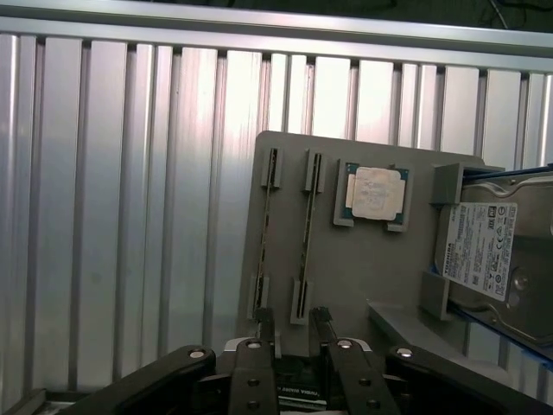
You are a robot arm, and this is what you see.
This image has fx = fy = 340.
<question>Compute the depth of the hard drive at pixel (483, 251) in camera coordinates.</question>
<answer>23.4 cm</answer>
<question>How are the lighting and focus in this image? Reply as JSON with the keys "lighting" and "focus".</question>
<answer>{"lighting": "uneven, with bright reflections on the metal surface and darker areas elsewhere", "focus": "slightly soft, but the main objects are recognisable"}</answer>
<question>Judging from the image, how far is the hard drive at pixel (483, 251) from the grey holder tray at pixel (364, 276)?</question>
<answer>9.9 cm</answer>
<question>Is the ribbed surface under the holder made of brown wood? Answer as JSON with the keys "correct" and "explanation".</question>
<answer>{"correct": false, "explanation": "The ribbed surface is shiny silver metal, not brown wood."}</answer>
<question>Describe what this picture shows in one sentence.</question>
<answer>A robot gripper reaches toward a grey holder carrying computer parts, including a processor, thin upright boards and a hard drive, on a ribbed metal surface.</answer>
